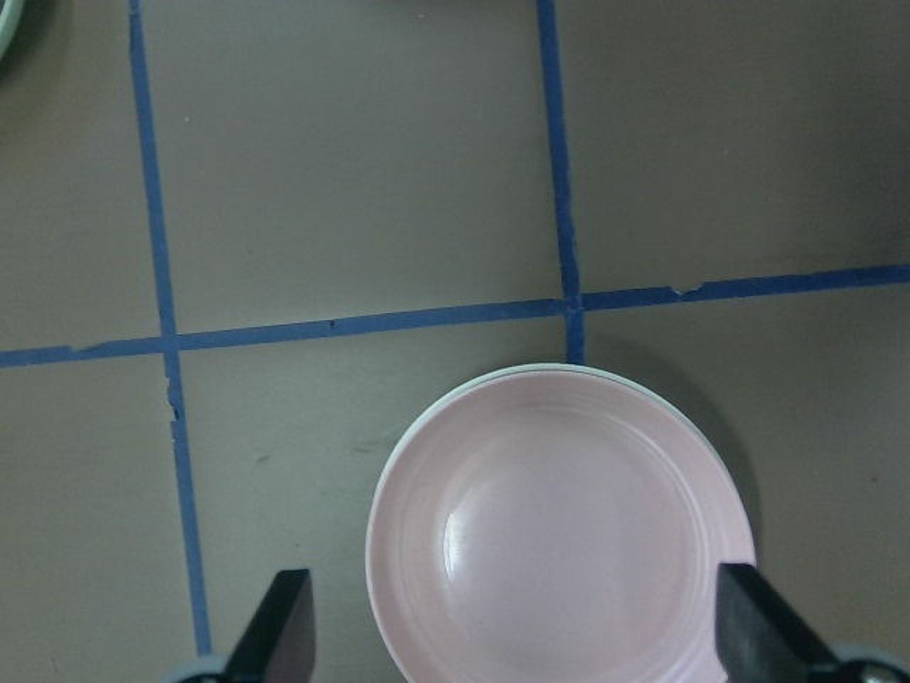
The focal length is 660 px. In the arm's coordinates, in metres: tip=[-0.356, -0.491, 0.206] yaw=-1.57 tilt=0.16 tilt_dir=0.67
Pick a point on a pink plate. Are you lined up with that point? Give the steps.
Pink plate: pixel (558, 518)
Going straight down, the gripper lands at: (522, 448)
Gap right in the image ≈ 0.019 m
Gap up in the image ≈ -0.041 m
Image right, in the arm's axes = (cos(yaw), sin(yaw)) = (cos(-1.57), sin(-1.57)) = (0.001, -1.000)
Image up, in the arm's axes = (-sin(yaw), cos(yaw)) = (1.000, 0.001)
Move = gap right * image right + gap up * image up = 0.019 * (0.001, -1.000) + (-0.041) * (1.000, 0.001) = (-0.041, -0.019) m
Target = tip + move = (-0.356, -0.491) + (-0.041, -0.019) = (-0.397, -0.510) m
Distance to move = sqrt((-0.041)^2 + (-0.019)^2) = 0.045 m
Lined up (within 0.02 m)? 0.045 >= 0.02, so no
